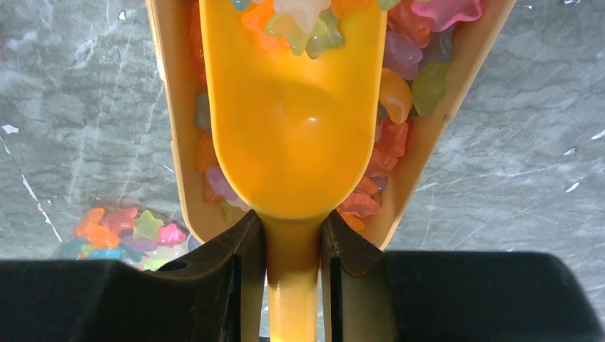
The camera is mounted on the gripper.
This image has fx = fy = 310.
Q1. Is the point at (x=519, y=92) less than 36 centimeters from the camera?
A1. yes

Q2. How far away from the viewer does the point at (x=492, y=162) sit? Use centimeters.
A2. 17.6 centimeters

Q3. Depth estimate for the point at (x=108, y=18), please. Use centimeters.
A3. 13.1 centimeters

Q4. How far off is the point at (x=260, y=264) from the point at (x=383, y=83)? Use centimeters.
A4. 8.4 centimeters

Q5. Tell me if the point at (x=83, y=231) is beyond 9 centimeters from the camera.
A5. yes

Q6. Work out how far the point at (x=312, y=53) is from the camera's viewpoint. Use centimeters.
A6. 10.4 centimeters

